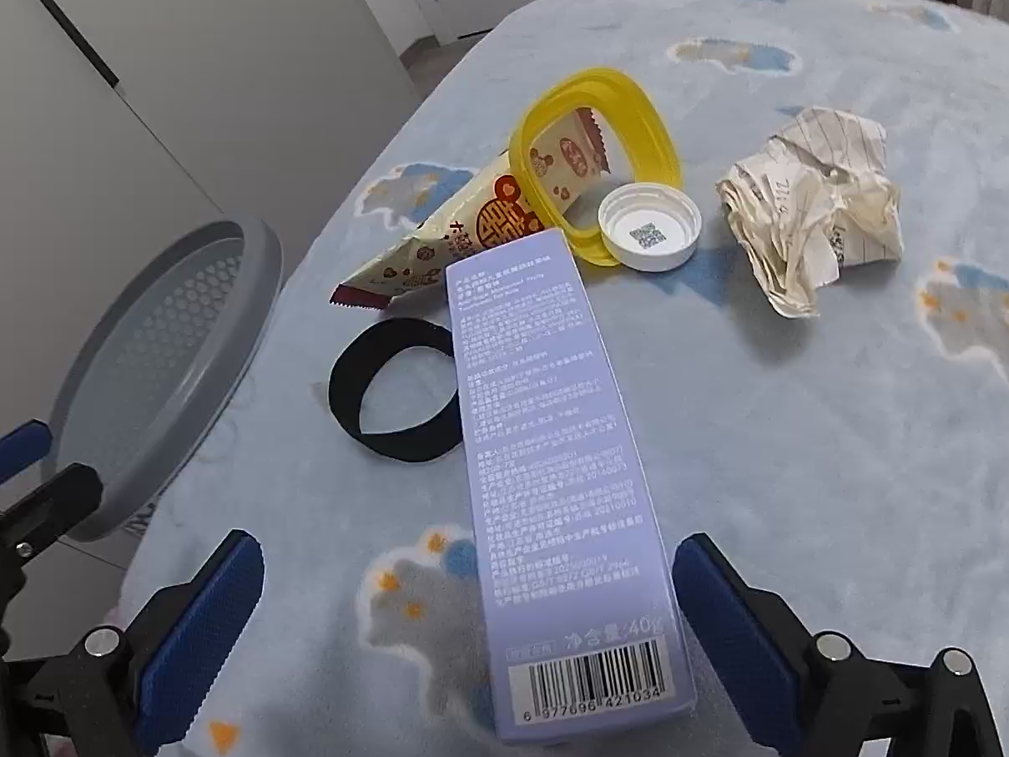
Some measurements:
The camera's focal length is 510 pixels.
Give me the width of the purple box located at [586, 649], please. It's about 4.3 centimetres across.
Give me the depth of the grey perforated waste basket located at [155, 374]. Its depth is about 42.8 centimetres.
